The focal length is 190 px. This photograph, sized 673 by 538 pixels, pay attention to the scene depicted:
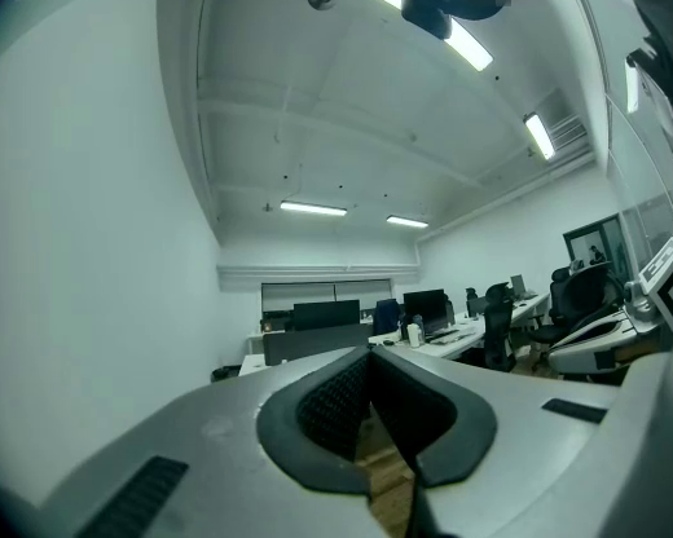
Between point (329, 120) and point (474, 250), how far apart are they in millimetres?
4069

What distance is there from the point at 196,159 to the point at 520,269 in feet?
19.223

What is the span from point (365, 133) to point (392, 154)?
74.1 centimetres

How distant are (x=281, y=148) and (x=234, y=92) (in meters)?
1.035

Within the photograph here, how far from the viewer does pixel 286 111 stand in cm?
188.0

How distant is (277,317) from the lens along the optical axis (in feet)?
13.727

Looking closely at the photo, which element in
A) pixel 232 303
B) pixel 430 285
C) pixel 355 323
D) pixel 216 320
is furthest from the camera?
pixel 430 285

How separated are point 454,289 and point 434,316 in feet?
10.680

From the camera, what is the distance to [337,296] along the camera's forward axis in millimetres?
4800

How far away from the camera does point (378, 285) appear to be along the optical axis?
17.249 feet

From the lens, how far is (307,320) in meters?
1.588

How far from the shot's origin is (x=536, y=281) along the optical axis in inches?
102.63

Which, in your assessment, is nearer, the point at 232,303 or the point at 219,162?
the point at 219,162

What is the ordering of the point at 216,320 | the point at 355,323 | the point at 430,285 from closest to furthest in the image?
1. the point at 355,323
2. the point at 216,320
3. the point at 430,285

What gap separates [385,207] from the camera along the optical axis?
14.052 feet

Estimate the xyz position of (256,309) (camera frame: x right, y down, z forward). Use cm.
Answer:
(-166.2, 85.6, 400.3)

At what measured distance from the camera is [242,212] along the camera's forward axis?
4026mm

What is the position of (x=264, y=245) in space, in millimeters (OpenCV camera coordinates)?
(-1547, -496, 4124)

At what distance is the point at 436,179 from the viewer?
10.961ft

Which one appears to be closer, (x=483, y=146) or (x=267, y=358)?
(x=267, y=358)

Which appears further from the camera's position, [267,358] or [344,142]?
[344,142]

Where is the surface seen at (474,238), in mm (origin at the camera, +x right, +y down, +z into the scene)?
(3231, -683, 3874)

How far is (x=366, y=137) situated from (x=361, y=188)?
137.5cm
